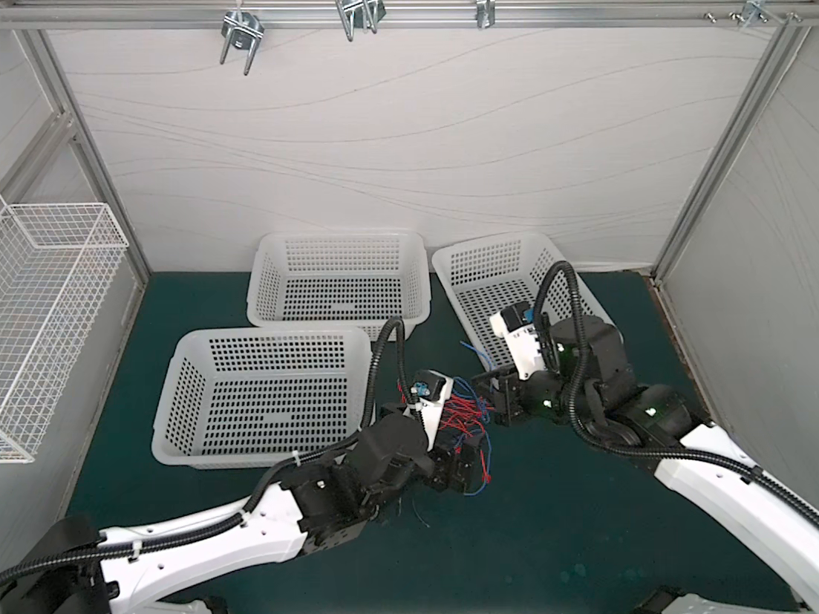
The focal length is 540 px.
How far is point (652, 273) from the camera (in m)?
1.28
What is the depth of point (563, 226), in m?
1.20
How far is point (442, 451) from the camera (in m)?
0.66
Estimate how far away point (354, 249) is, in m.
1.21
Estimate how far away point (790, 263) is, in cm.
89.3
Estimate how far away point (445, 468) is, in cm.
65.9
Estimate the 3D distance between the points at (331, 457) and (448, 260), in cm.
65.1
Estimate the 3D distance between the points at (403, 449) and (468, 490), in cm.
17.1
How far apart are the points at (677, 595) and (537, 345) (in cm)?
35.2
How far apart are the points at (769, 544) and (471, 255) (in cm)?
79.8
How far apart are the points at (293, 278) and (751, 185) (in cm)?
91.9
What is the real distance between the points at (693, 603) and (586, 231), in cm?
77.2
